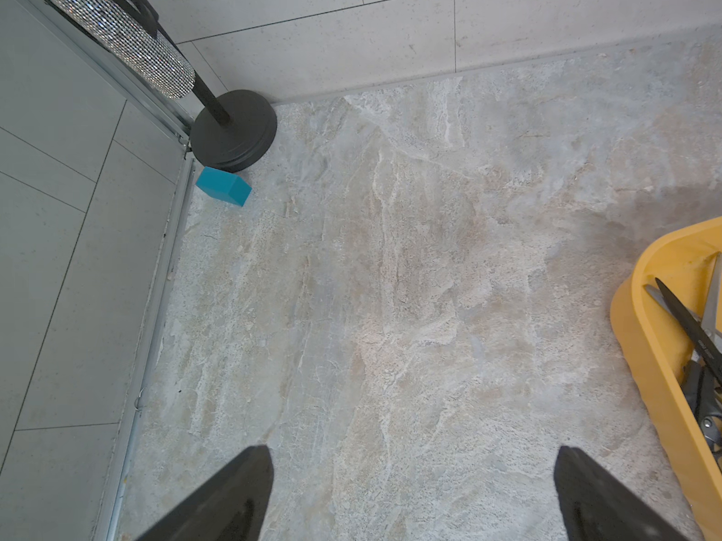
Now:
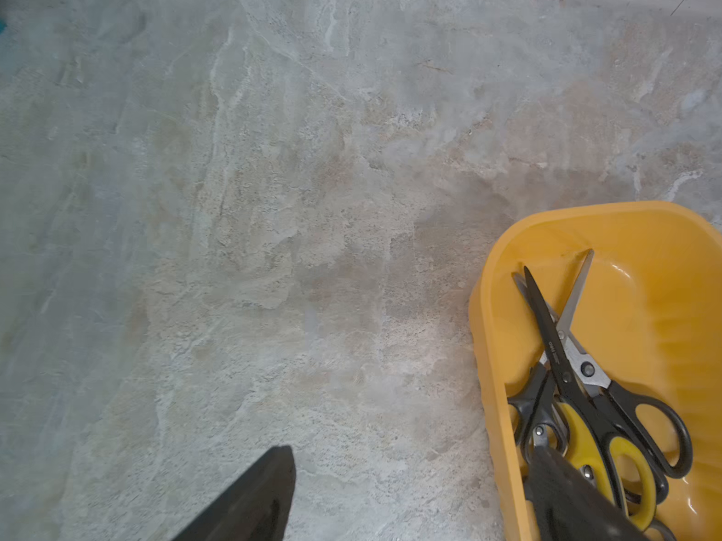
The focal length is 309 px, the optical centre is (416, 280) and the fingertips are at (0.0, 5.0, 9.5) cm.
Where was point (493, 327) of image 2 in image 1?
[652, 332]
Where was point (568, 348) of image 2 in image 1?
[719, 344]
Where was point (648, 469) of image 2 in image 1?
out of view
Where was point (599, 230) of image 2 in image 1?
out of view
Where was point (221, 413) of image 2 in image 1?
[426, 427]
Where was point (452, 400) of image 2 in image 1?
[612, 402]
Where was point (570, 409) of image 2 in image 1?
out of view
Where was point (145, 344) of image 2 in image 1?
[365, 380]
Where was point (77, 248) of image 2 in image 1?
[312, 320]
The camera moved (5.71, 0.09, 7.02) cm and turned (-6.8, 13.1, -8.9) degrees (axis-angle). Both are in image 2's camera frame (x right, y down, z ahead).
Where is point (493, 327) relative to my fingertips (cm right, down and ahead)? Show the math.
Match in image 1: (652, 332)
Lens distortion: small
With the camera's turn undone = (652, 332) rotated by (6.8, -13.1, 8.9) degrees = (546, 316)
Disparity in x = 546 - 493 = 53 px
Pixels from centre = 546 - 416 = 130 px
Depth = (focal length · move right - pixels from centre · move ahead) / disparity = (309 · 5.71 - 130 · 7.02) / 53 = (1764.39 - 912.6) / 53 = 851.79 / 53 = 16.1 cm
Right of the camera = (x - centre x) · depth / focal length = (493 - 416) · 16.1 / 309 = 4.0 cm
Down from the camera = (y - centre y) · depth / focal length = (327 - 280) · 16.1 / 309 = 2.4 cm
Offset = (right, down, depth) - fingertips = (4.0, 2.4, 16.1) - (0.0, 5.0, 9.5) = (4.0, -2.6, 6.6) cm
Between the fingers? no
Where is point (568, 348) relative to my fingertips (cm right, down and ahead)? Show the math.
Match in image 1: (719, 344)
Lens distortion: small
With the camera's turn undone = (719, 344) rotated by (6.8, -13.1, 8.9) degrees = (592, 332)
Disparity in x = 592 - 568 = 24 px
Pixels from centre = 592 - 416 = 176 px
Depth = (focal length · move right - pixels from centre · move ahead) / disparity = (309 · 5.71 - 176 · 7.02) / 24 = (1764.39 - 1235.52) / 24 = 528.87 / 24 = 22.0 cm
Right of the camera ≈ 10.8 cm
Down from the camera ≈ 4.6 cm
Offset = (right, down, depth) - fingertips = (10.8, 4.6, 22.0) - (0.0, 5.0, 9.5) = (10.8, -0.4, 12.5) cm
Between the fingers? no
